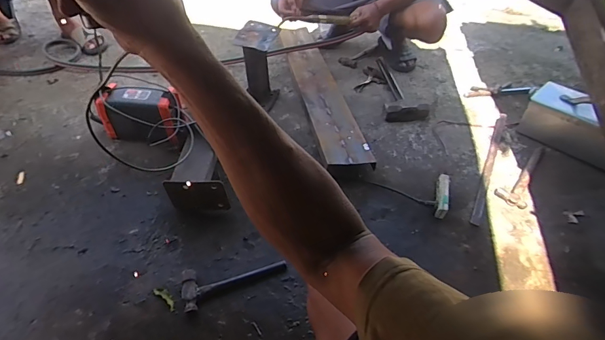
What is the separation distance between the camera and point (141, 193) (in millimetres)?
1111

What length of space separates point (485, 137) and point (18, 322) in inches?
53.34

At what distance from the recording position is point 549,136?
112.1 centimetres

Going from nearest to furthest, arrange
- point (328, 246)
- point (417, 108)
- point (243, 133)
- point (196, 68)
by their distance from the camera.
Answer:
1. point (196, 68)
2. point (243, 133)
3. point (328, 246)
4. point (417, 108)

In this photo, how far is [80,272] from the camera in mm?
963

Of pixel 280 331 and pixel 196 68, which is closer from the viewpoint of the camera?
pixel 196 68

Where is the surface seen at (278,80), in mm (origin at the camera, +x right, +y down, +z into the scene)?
(-96, -359, 1519)

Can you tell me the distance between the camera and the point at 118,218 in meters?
1.061

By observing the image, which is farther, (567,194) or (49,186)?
(49,186)

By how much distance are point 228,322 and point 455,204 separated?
66.5cm

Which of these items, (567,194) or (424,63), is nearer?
(567,194)

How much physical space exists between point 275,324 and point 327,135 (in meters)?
0.570

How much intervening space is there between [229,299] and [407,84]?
3.393ft

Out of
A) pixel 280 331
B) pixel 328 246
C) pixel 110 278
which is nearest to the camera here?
pixel 328 246

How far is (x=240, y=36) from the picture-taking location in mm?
1260

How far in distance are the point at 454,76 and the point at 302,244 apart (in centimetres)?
142.2

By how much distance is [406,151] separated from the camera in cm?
119.3

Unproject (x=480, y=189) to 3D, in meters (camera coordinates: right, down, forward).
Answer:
(0.490, 0.053, 1.042)

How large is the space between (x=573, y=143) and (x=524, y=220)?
0.977 feet

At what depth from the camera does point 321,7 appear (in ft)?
4.920

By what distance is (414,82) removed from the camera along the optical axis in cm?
151.4

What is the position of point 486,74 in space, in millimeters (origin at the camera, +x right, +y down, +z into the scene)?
(752, -390, 1548)

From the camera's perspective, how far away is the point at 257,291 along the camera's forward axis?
2.986 feet
